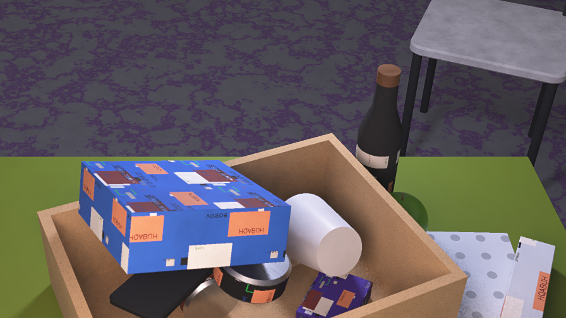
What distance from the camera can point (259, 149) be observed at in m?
2.562

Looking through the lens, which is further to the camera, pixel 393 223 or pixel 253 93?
pixel 253 93

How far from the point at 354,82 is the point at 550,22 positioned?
0.786 meters

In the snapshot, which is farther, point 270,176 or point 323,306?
point 270,176

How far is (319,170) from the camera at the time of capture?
1083 mm

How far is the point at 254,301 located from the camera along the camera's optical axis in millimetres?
856

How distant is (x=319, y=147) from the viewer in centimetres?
105.7

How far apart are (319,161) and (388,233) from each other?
0.158m

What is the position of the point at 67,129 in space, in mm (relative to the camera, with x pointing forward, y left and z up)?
(2603, 719, 98)

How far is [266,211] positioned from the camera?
808 millimetres

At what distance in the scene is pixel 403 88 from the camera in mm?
2907

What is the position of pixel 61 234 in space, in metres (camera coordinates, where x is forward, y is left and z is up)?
(0.935, 0.265, -0.090)

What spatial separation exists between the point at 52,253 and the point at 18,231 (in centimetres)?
21.8

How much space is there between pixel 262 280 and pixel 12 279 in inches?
13.90

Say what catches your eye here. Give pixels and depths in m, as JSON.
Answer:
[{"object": "cup", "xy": [321, 236], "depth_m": 0.923}, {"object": "box", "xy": [181, 215], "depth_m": 0.762}, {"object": "bottle", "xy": [381, 129], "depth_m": 1.022}]

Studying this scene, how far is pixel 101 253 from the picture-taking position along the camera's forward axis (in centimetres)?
98.2

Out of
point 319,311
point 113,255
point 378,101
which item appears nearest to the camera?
point 113,255

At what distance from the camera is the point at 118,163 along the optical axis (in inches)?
35.74
